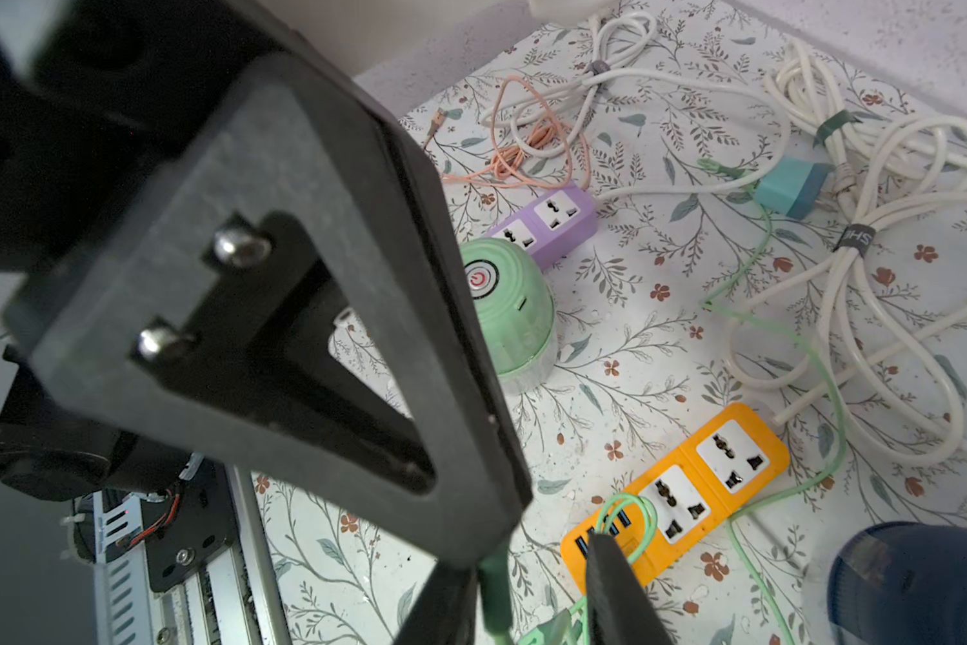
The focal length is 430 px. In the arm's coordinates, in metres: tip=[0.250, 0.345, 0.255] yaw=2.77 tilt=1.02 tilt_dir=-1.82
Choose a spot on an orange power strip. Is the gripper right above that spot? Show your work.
Orange power strip: pixel (731, 458)
Going straight down, the gripper lands at: (533, 561)
Offset right in the picture: about 0.093 m
Offset up in the picture: about 0.070 m
Picture right, in the arm's axes = (cos(yaw), sin(yaw)) = (cos(2.77), sin(2.77)) = (-0.932, 0.363)
Picture up, in the arm's axes = (-sin(yaw), cos(yaw)) = (-0.363, -0.932)
Move = offset right * picture right + offset up * picture up = 0.093 * (-0.932, 0.363) + 0.070 * (-0.363, -0.932) = (-0.112, -0.031) m
Target = tip + move = (0.250, 0.345) + (-0.112, -0.031) = (0.138, 0.314) m
Length of the move = sqrt((-0.112)^2 + (-0.031)^2) = 0.116 m
Lined up (within 0.02 m)? 0.116 >= 0.02, so no
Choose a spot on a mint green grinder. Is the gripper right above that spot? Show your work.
Mint green grinder: pixel (512, 296)
Going straight down, the gripper lands at: (533, 561)
Offset right in the picture: about -0.038 m
Offset up in the picture: about 0.148 m
Picture right, in the arm's axes = (cos(yaw), sin(yaw)) = (cos(2.77), sin(2.77)) = (-0.932, 0.363)
Picture up, in the arm's axes = (-sin(yaw), cos(yaw)) = (-0.363, -0.932)
Move = offset right * picture right + offset up * picture up = -0.038 * (-0.932, 0.363) + 0.148 * (-0.363, -0.932) = (-0.018, -0.152) m
Target = tip + move = (0.250, 0.345) + (-0.018, -0.152) = (0.232, 0.193) m
Length of the move = sqrt((-0.018)^2 + (-0.152)^2) = 0.153 m
Lined up (within 0.02 m)? 0.153 >= 0.02, so no
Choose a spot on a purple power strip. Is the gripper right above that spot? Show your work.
Purple power strip: pixel (551, 226)
Going straight down, the gripper lands at: (533, 561)
Offset right in the picture: about -0.023 m (measured in the arm's xy plane; from this camera angle, the point appears right of the landing spot)
Offset up in the picture: about 0.269 m
Picture right, in the arm's axes = (cos(yaw), sin(yaw)) = (cos(2.77), sin(2.77)) = (-0.932, 0.363)
Picture up, in the arm's axes = (-sin(yaw), cos(yaw)) = (-0.363, -0.932)
Move = offset right * picture right + offset up * picture up = -0.023 * (-0.932, 0.363) + 0.269 * (-0.363, -0.932) = (-0.076, -0.259) m
Target = tip + move = (0.250, 0.345) + (-0.076, -0.259) = (0.174, 0.086) m
Length of the move = sqrt((-0.076)^2 + (-0.259)^2) = 0.270 m
Lined up (within 0.02 m)? 0.270 >= 0.02, so no
